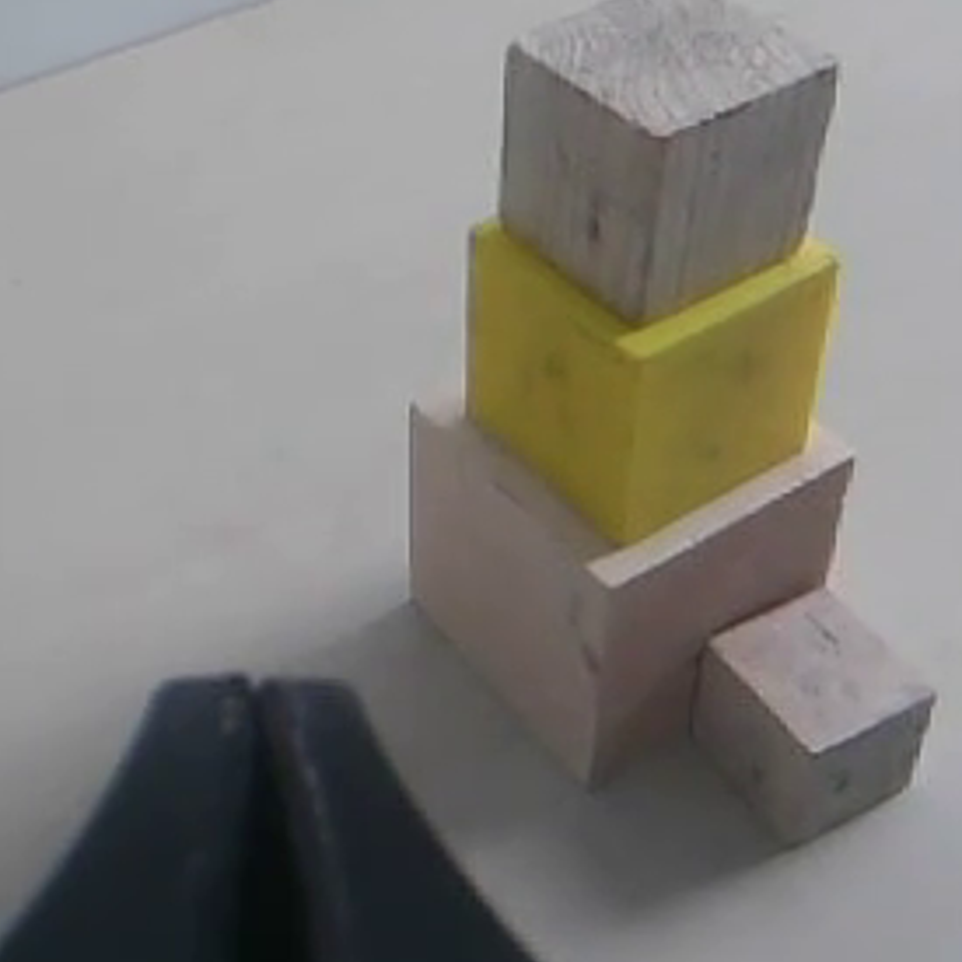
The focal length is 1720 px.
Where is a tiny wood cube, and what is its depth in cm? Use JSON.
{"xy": [813, 715], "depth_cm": 38.9}
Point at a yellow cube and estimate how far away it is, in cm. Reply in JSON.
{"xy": [645, 425], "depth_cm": 35.2}
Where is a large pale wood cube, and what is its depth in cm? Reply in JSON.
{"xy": [666, 113], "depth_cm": 32.0}
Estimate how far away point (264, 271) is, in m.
0.574
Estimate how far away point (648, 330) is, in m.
0.345
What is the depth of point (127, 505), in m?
0.496
